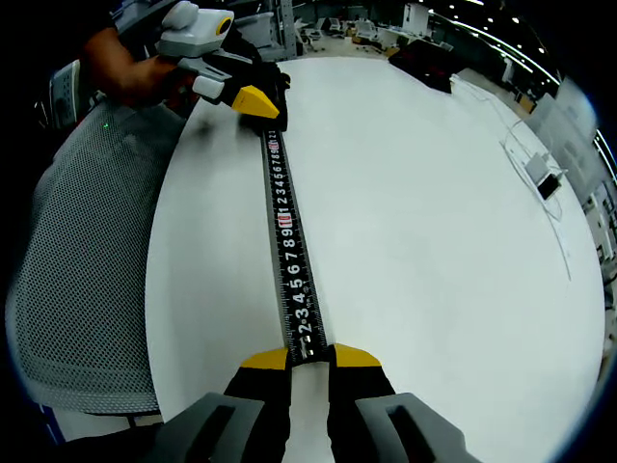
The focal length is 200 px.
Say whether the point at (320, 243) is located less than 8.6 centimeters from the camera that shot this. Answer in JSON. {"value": false}
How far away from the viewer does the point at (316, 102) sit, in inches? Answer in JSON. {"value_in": 9.5}
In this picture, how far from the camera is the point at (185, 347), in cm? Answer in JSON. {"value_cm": 12.5}
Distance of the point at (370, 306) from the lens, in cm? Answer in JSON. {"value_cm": 13.4}
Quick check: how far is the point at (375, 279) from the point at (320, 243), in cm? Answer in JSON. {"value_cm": 4.9}
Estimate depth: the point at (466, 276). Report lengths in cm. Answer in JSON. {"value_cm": 13.5}
